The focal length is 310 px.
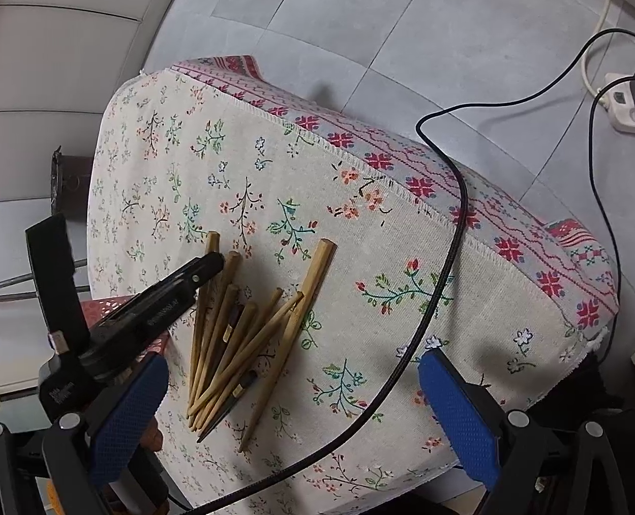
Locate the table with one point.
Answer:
(478, 288)

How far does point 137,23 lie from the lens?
768mm

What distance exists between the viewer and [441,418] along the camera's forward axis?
0.092 meters

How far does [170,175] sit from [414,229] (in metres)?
0.265

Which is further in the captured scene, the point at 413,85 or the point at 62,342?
the point at 413,85

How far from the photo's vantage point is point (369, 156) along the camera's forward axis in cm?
17.4

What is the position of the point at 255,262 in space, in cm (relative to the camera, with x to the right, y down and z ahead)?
(-4.6, 0.3, 23.0)

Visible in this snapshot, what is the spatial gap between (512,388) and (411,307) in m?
0.072

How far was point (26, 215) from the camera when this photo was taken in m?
0.835

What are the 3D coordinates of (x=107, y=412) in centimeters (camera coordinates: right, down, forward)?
(-5.7, 4.3, 6.4)

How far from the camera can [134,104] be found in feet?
1.163

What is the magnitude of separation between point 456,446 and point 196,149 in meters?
0.287

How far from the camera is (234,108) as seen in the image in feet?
0.721

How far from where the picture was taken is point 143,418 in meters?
0.079

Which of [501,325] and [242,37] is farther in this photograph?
[242,37]

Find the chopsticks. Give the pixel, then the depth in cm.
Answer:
(244, 339), 24.5 cm

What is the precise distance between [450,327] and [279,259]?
0.120 metres

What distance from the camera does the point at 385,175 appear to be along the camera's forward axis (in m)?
0.165

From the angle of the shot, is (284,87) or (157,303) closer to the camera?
(157,303)
